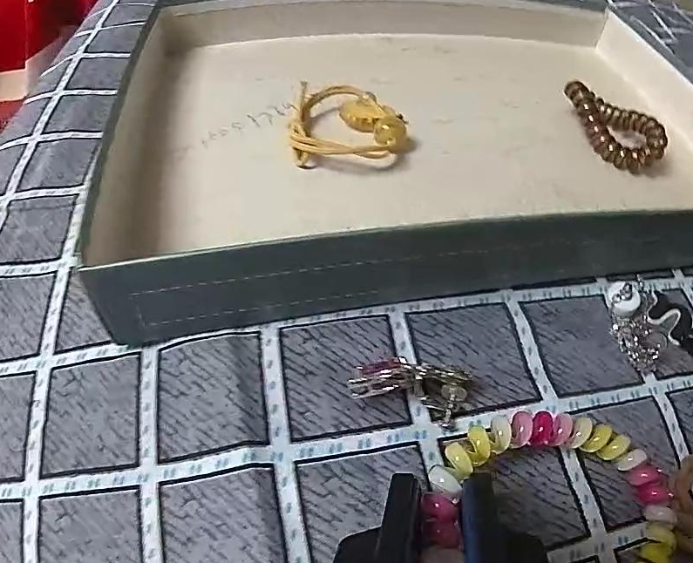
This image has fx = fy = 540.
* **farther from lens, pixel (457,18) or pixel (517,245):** Pixel (457,18)
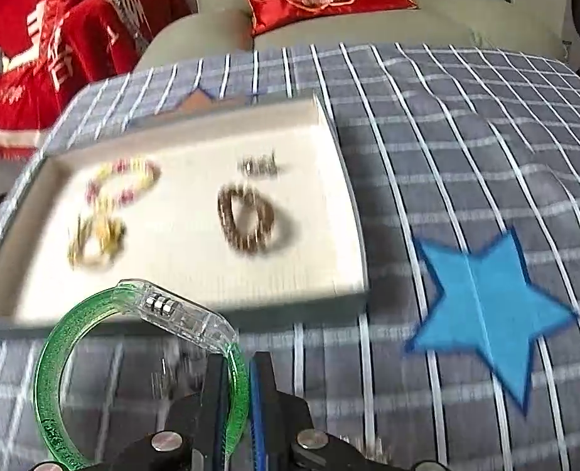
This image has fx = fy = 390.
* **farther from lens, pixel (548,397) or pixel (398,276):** Pixel (398,276)
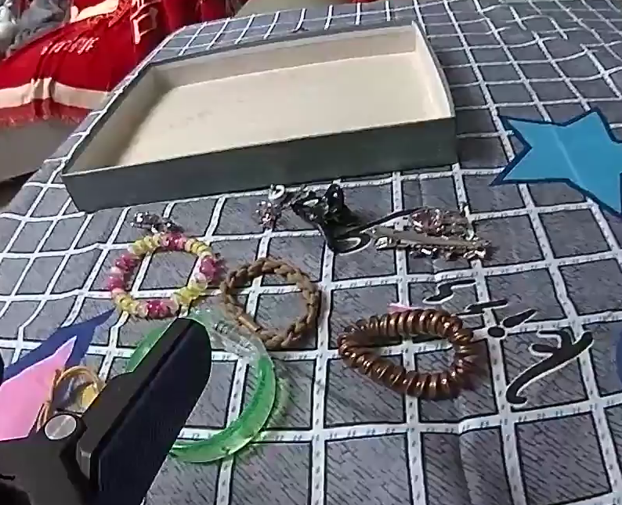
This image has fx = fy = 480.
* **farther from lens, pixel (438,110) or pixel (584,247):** Pixel (438,110)
